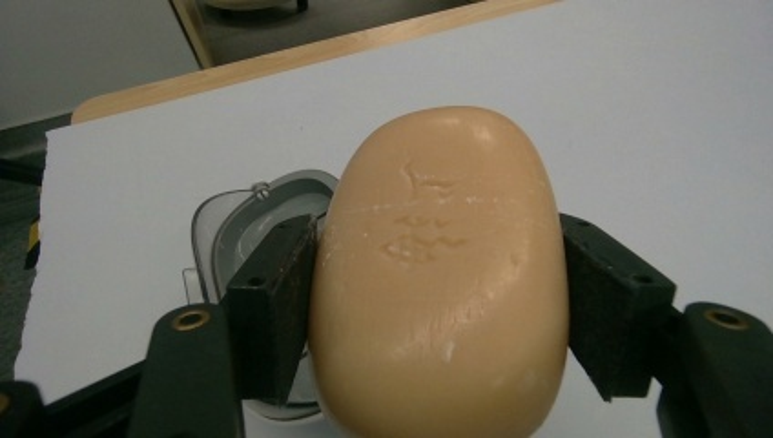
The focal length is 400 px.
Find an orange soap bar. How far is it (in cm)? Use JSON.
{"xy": [438, 327], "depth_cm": 7.1}
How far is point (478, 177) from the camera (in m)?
0.087
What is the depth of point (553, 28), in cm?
40.4
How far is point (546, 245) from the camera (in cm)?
8.1
